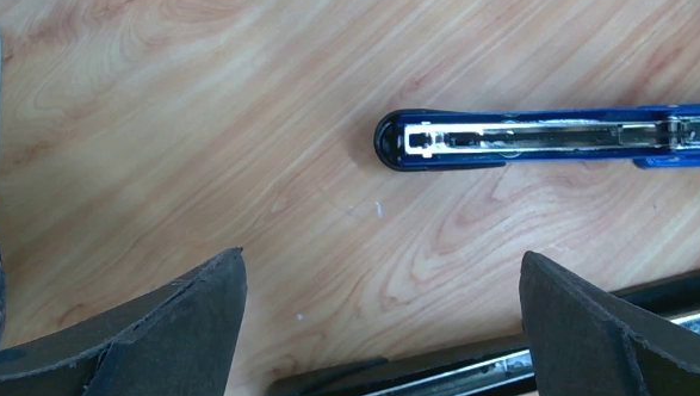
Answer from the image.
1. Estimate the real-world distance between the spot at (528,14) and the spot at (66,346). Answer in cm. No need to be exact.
distance from the spot at (528,14) to the spot at (66,346) is roughly 25 cm
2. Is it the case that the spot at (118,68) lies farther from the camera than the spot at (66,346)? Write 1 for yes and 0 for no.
1
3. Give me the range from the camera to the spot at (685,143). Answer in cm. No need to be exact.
From where the picture was taken, the spot at (685,143) is about 23 cm away.
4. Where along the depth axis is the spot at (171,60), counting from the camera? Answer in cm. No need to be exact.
The range from the camera to the spot at (171,60) is 24 cm.
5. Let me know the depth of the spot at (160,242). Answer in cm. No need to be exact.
The estimated depth of the spot at (160,242) from the camera is 25 cm.
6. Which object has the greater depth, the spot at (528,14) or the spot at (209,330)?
Measured from the camera, the farther of the spot at (528,14) and the spot at (209,330) is the spot at (528,14).
